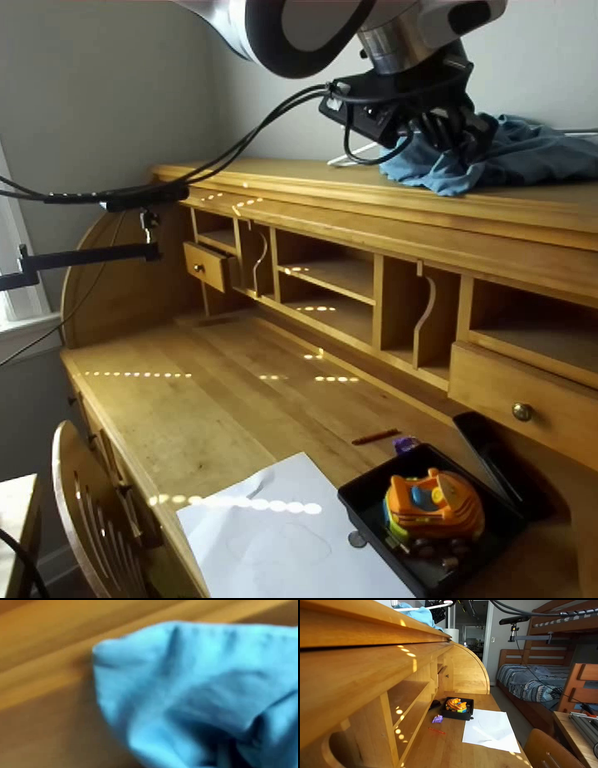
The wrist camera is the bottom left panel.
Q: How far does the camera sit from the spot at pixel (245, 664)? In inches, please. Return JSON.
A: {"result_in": 4.7}
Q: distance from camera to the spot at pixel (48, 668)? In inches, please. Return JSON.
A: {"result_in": 5.1}
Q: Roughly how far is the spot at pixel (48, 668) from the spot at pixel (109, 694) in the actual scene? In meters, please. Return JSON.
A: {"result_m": 0.020}
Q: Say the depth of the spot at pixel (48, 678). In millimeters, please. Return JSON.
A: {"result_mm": 131}
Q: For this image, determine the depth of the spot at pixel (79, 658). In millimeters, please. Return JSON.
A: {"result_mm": 127}
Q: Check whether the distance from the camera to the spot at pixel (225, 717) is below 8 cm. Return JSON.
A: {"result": false}
